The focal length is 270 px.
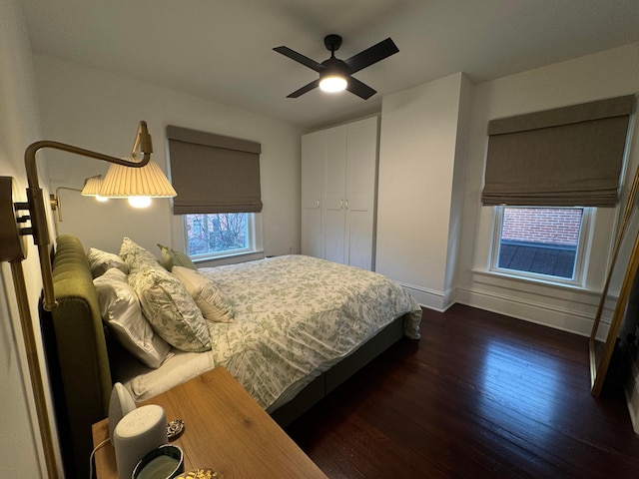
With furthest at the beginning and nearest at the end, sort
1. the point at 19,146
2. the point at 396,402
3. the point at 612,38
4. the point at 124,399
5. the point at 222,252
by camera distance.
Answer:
the point at 222,252 → the point at 612,38 → the point at 396,402 → the point at 19,146 → the point at 124,399

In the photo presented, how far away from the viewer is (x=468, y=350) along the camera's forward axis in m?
2.32

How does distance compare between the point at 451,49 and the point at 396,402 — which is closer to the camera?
the point at 396,402

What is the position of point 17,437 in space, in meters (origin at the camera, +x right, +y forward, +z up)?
(-0.56, 0.49, -0.37)

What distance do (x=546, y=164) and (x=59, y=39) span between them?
14.5 feet

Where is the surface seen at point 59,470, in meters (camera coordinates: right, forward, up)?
(-0.84, 0.86, -0.75)

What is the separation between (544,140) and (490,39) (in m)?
1.16

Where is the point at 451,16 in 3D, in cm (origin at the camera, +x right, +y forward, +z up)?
(94, 189, 158)

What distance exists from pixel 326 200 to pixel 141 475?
3647 mm

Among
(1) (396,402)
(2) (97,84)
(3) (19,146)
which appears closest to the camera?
(3) (19,146)

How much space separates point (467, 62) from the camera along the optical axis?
2.51 metres

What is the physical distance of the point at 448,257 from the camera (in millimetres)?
3062

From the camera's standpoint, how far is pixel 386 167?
3340mm

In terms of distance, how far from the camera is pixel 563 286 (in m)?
2.68

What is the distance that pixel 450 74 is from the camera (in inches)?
108

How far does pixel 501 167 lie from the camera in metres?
2.89

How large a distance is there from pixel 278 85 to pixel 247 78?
0.34 m

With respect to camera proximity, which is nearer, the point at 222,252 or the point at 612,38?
the point at 612,38

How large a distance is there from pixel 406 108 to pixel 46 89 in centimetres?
351

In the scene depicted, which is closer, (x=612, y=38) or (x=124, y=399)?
(x=124, y=399)

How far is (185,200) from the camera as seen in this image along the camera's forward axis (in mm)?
3188

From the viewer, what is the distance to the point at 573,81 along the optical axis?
2465 mm

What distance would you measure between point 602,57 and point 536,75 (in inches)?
17.6
